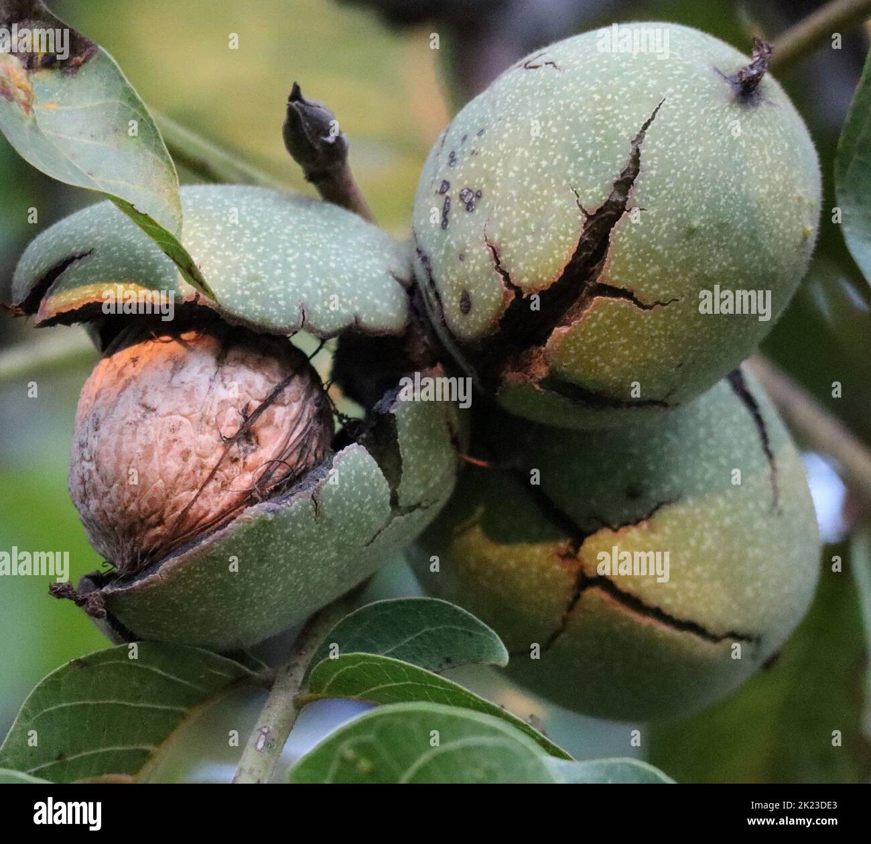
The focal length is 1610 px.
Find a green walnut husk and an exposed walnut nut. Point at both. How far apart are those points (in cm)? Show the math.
Green walnut husk: pixel (231, 346), depth ≈ 19.2 cm
Exposed walnut nut: pixel (189, 435), depth ≈ 18.5 cm
Offset in the image plane ≈ 1.1 cm
Depth offset = 19.2 - 18.5 = 0.7 cm
Total distance = √(offset in the image plane² + depth offset²) = √(1.1² + 0.7²) = 1.3 cm
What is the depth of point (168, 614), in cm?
18.7
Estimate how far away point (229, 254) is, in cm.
19.1
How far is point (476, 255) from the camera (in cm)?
19.5
